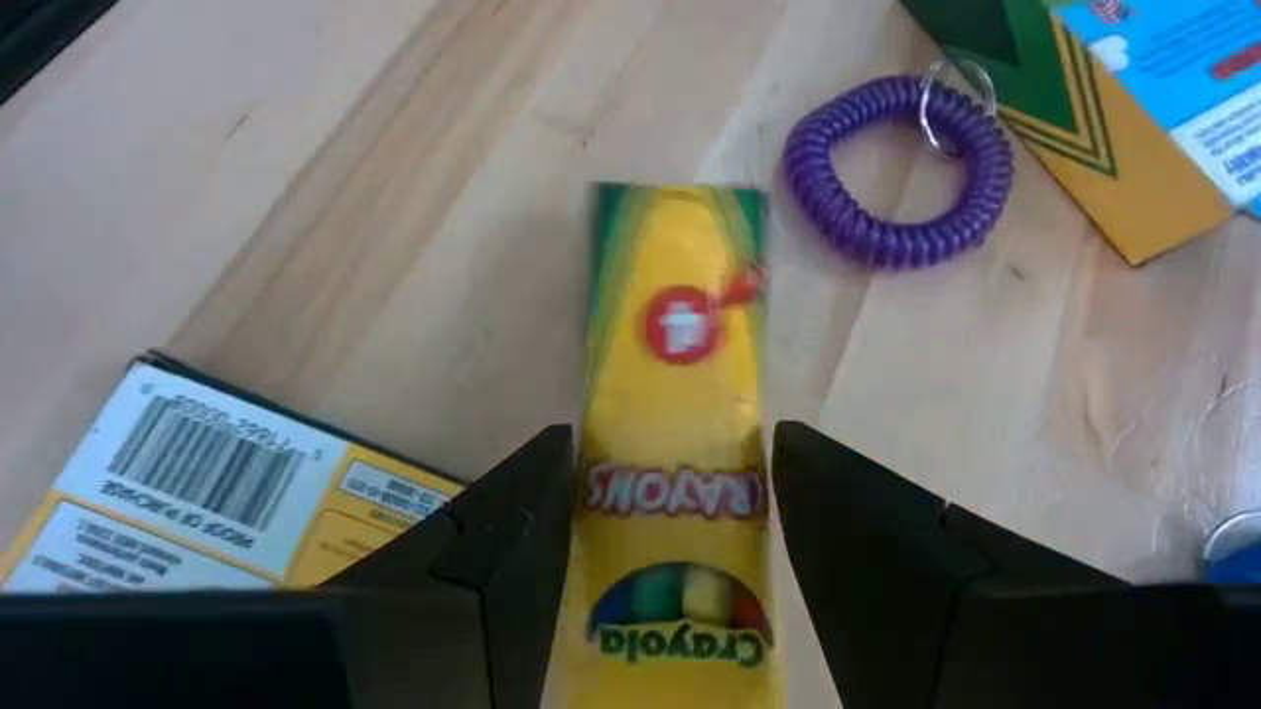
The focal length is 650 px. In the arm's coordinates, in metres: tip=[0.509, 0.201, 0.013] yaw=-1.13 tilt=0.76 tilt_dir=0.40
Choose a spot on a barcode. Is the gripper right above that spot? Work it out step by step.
Barcode: pixel (194, 459)
Spot straight below the gripper: (689, 461)
Offset right in the picture ≈ -0.085 m
Offset up in the picture ≈ -0.001 m
Picture right, in the arm's axes = (cos(yaw), sin(yaw)) = (cos(-1.13), sin(-1.13)) = (0.427, -0.904)
Picture up, in the arm's axes = (-sin(yaw), cos(yaw)) = (0.904, 0.427)
Move = offset right × picture right + offset up × picture up = -0.085 × (0.427, -0.904) + (-0.001) × (0.904, 0.427) = (-0.037, 0.076) m
New position = tip + move = (0.509, 0.201) + (-0.037, 0.076) = (0.472, 0.277) m
Distance to move = √((-0.037)² + 0.076²) = 0.085 m
Lined up (within 0.02 m)? 0.085 ≥ 0.02, so no
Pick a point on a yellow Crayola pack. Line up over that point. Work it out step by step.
Yellow Crayola pack: pixel (666, 639)
Spot straight below the gripper: (689, 461)
Offset right in the picture ≈ -0.004 m
Offset up in the picture ≈ -0.028 m
Picture right, in the arm's axes = (cos(yaw), sin(yaw)) = (cos(-1.13), sin(-1.13)) = (0.427, -0.904)
Picture up, in the arm's axes = (-sin(yaw), cos(yaw)) = (0.904, 0.427)
Move = offset right × picture right + offset up × picture up = -0.004 × (0.427, -0.904) + (-0.028) × (0.904, 0.427) = (-0.027, -0.008) m
New position = tip + move = (0.509, 0.201) + (-0.027, -0.008) = (0.482, 0.193) m
Distance to move = √((-0.027)² + (-0.008)²) = 0.028 m
Lined up already (within 0.02 m)? 0.028 ≥ 0.02, so no
